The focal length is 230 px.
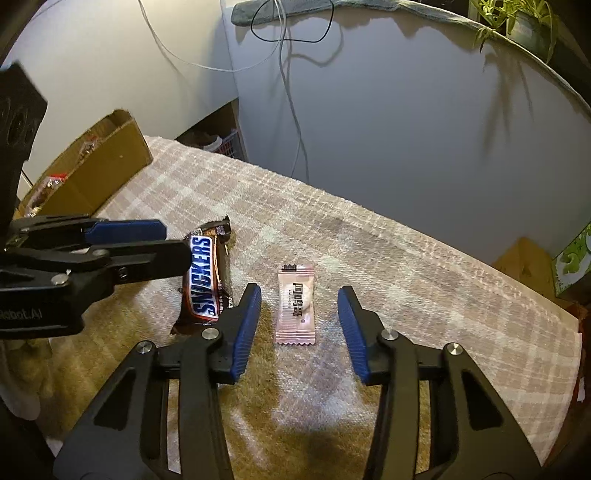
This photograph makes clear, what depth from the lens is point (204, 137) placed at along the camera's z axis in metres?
0.686

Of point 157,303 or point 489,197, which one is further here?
point 489,197

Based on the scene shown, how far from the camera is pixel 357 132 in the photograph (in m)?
0.523

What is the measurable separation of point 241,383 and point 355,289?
3.46 inches

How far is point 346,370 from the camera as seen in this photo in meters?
0.106

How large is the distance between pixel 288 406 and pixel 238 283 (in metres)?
0.082

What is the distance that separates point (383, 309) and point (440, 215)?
1.852ft

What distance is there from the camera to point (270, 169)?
2.690 feet

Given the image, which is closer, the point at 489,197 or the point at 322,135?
the point at 489,197

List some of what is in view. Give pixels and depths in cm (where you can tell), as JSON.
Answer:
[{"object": "small pink candy packet", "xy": [296, 302], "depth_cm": 12.9}, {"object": "cardboard box", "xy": [99, 166]}]

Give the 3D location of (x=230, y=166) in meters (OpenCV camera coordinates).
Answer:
(-0.065, -0.065, 0.210)

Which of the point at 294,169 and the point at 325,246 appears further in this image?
the point at 294,169

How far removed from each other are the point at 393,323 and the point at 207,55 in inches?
27.29

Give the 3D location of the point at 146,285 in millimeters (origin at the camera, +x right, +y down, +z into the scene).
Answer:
(-112, 39, 141)

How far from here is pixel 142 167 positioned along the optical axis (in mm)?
225

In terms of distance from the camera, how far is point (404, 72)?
1.128 feet

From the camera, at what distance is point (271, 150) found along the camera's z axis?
743 mm

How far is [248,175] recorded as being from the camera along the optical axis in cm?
19.9
